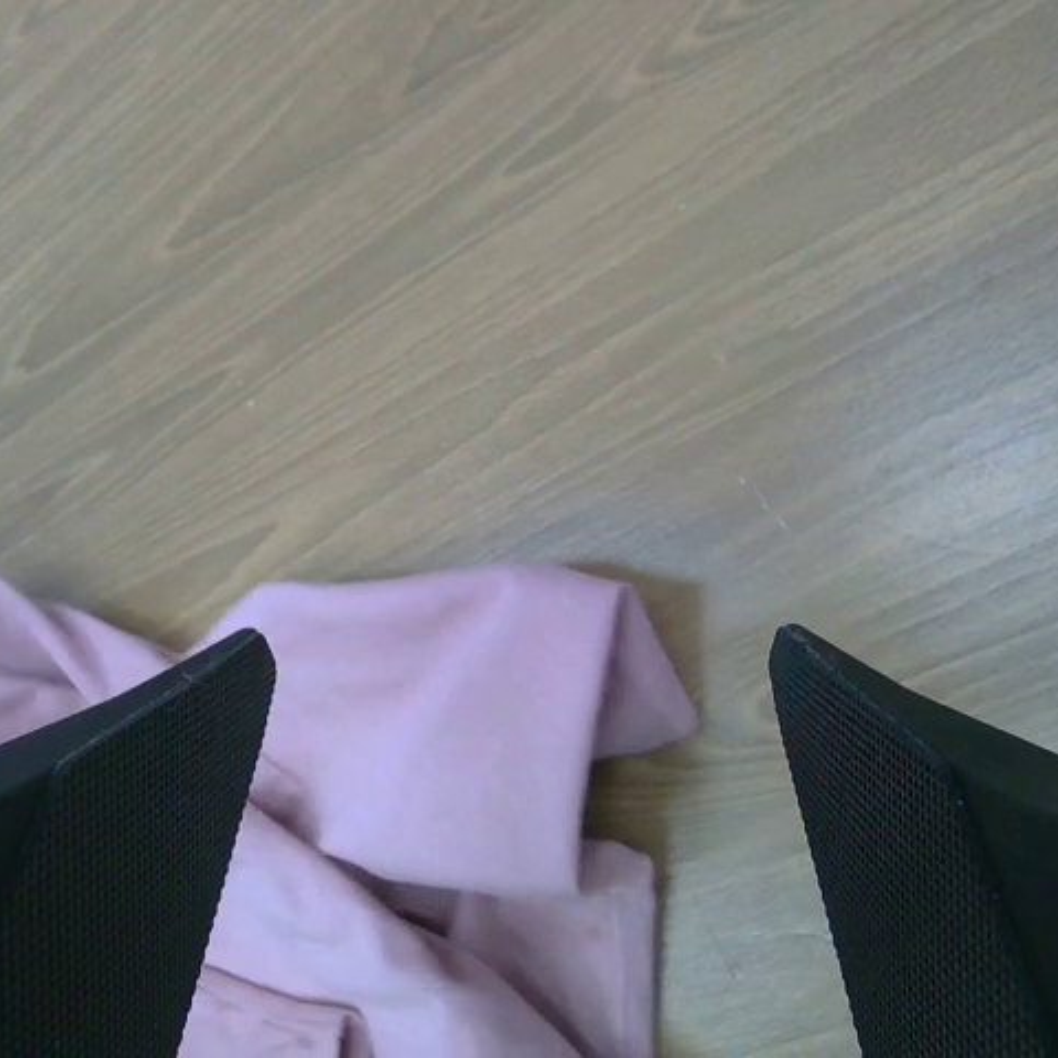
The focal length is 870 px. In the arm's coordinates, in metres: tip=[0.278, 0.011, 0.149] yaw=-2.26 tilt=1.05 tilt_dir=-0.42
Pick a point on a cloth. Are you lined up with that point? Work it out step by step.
Cloth: pixel (424, 909)
Going straight down, the gripper lands at: (718, 642)
Offset right in the image ~ -0.108 m
Offset up in the image ~ -0.093 m
Image right, in the arm's axes = (cos(yaw), sin(yaw)) = (cos(-2.26), sin(-2.26)) = (-0.636, -0.772)
Image up, in the arm's axes = (-sin(yaw), cos(yaw)) = (0.772, -0.636)
Move = offset right * image right + offset up * image up = -0.108 * (-0.636, -0.772) + (-0.093) * (0.772, -0.636) = (-0.003, 0.143) m
Goal = tip + move = (0.278, 0.011) + (-0.003, 0.143) = (0.275, 0.154) m
Distance to move = sqrt((-0.003)**2 + 0.143**2) = 0.143 m
Lined up (within 0.02 m)? 0.143 >= 0.02, so no
